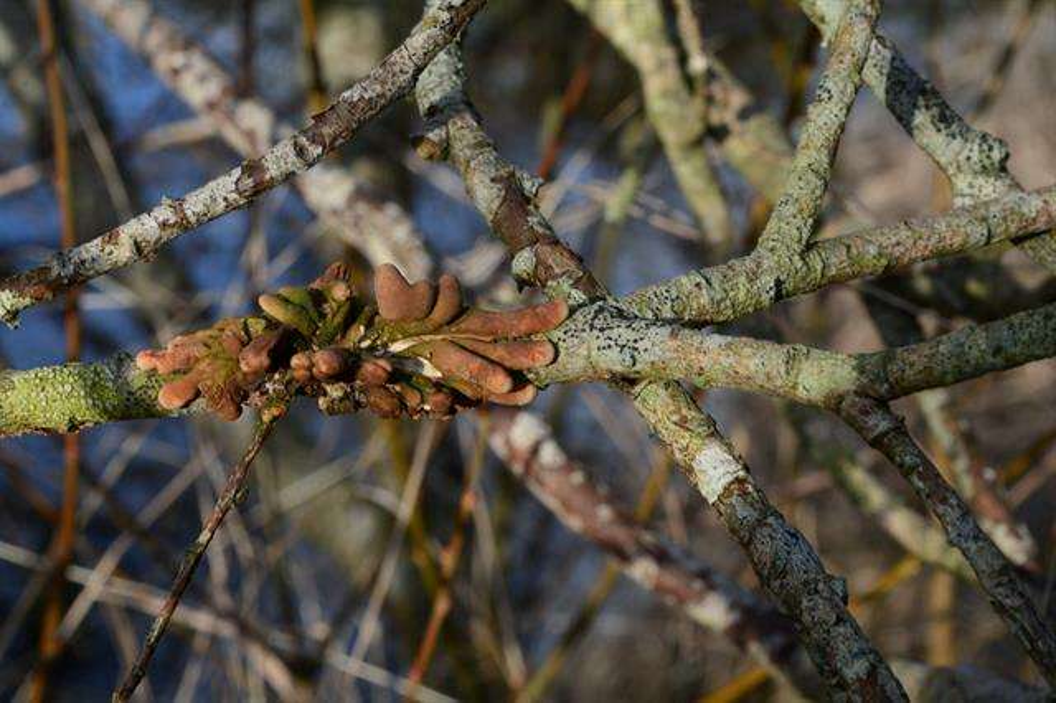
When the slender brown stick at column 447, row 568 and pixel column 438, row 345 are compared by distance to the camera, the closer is pixel column 438, row 345.
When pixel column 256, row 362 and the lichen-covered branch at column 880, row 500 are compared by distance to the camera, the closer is pixel column 256, row 362.
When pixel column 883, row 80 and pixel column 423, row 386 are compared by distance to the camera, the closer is pixel column 423, row 386.
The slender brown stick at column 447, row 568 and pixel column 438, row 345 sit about 0.210 meters from each other.
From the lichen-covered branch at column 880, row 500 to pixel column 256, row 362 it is 0.243 meters.
